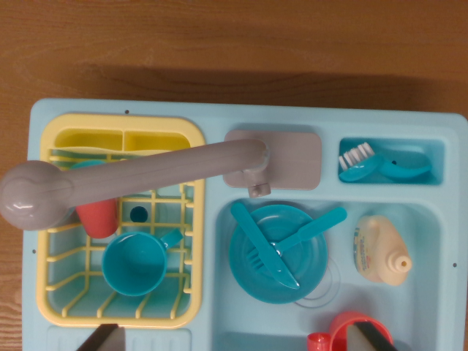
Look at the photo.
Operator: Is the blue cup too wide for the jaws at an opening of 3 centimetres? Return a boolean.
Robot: True
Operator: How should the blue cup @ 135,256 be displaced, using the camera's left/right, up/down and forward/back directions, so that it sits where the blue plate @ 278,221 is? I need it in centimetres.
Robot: 14.1 centimetres to the right, then 3.3 centimetres up, then 0.8 centimetres forward.
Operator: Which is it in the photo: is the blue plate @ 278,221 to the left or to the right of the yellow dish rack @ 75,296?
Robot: Right.
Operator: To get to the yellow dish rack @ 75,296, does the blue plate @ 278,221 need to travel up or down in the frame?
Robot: Down.
